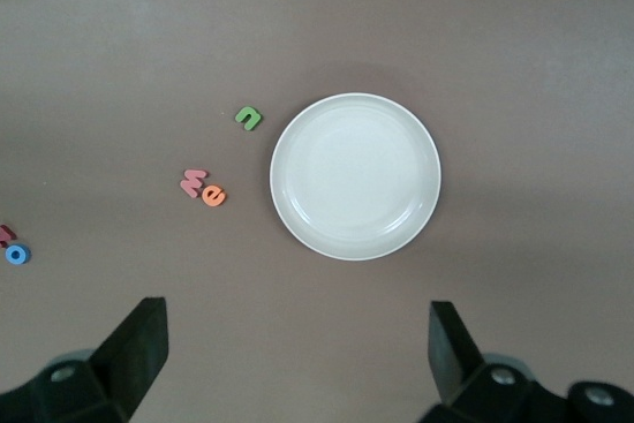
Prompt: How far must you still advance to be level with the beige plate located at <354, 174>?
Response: The beige plate located at <354, 174> is 0.37 metres ahead.

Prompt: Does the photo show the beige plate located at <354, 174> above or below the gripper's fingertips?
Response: The beige plate located at <354, 174> appears above the gripper's fingertips in the photo.

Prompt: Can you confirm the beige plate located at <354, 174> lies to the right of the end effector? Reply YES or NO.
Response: YES.

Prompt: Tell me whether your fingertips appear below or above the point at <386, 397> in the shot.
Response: In the shot, the fingertips are above the point at <386, 397>.

